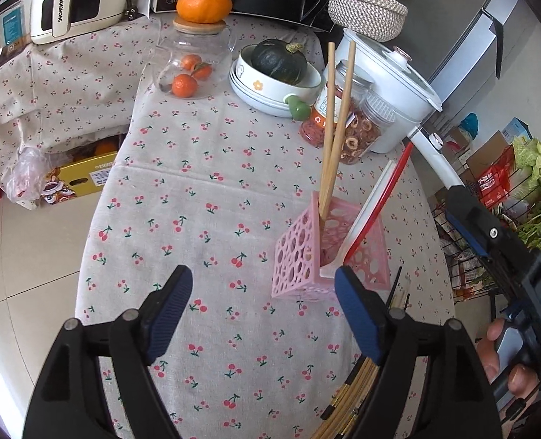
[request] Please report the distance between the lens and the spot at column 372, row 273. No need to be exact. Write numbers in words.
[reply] Seven inches
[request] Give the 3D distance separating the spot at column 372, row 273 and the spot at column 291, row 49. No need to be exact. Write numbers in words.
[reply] Fourteen inches
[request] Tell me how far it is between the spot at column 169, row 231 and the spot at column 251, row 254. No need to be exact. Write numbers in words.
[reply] Four inches
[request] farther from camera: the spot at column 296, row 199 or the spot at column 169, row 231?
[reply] The spot at column 296, row 199
